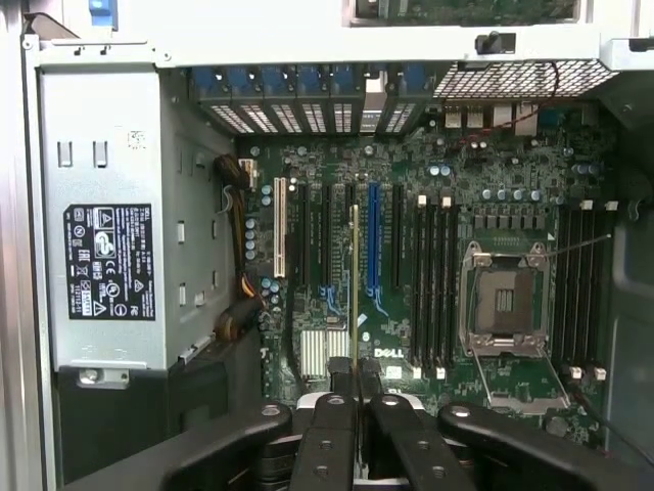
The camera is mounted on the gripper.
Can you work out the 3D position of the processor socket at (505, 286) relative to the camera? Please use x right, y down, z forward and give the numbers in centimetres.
(15.7, 3.2, 35.2)
